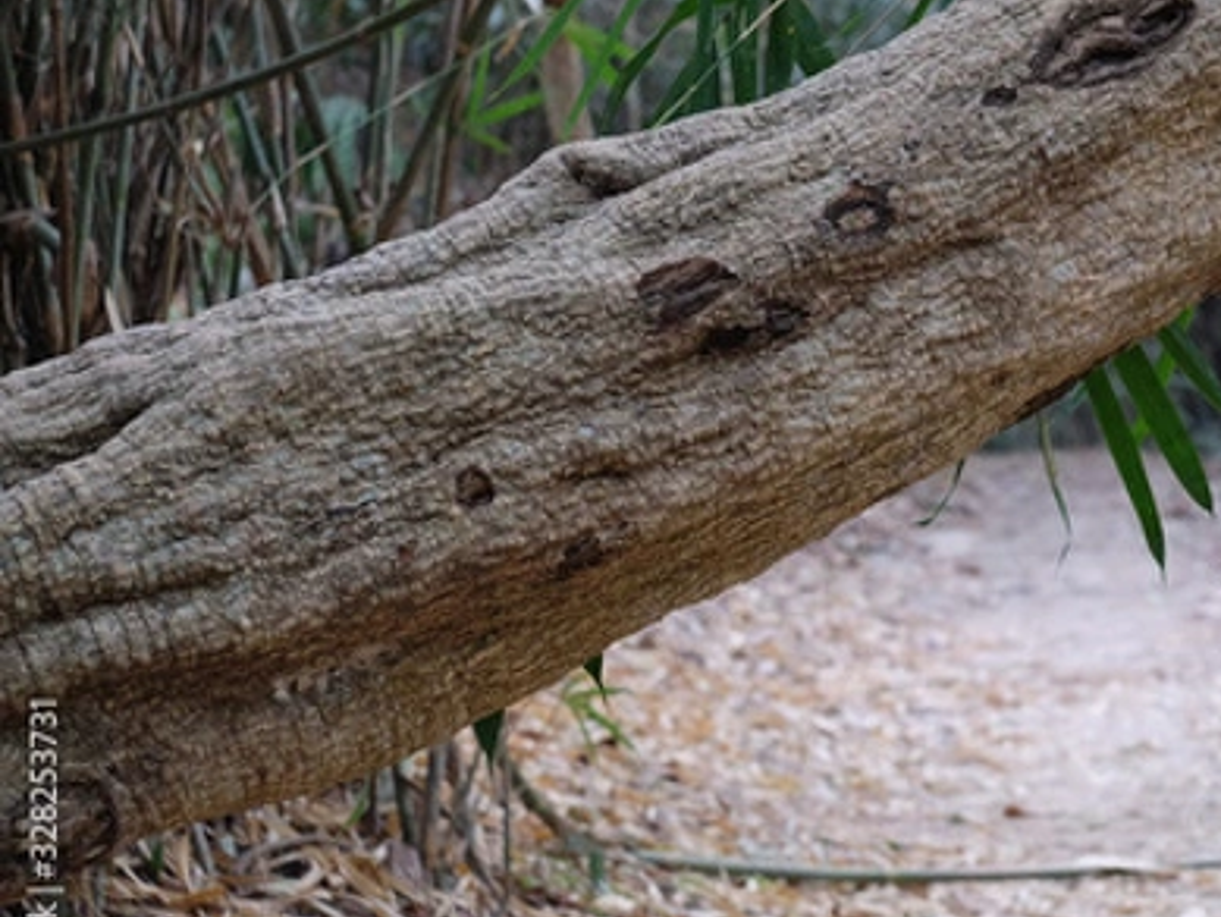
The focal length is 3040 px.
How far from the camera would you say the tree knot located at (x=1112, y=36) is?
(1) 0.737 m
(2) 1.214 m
2
